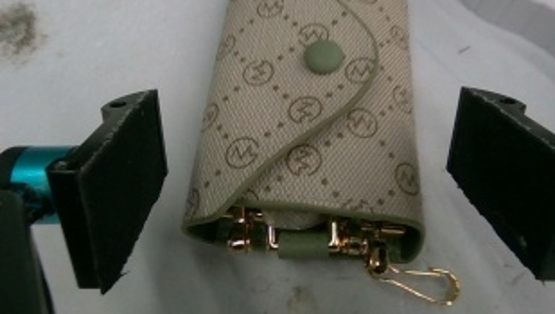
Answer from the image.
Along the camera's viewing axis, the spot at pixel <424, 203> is 11.8 centimetres out.
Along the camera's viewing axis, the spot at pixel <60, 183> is 6.8 centimetres out.
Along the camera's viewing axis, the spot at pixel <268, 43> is 10.8 centimetres out.
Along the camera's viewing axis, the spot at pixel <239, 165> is 9.2 centimetres out.
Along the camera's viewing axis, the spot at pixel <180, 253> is 11.3 centimetres out.
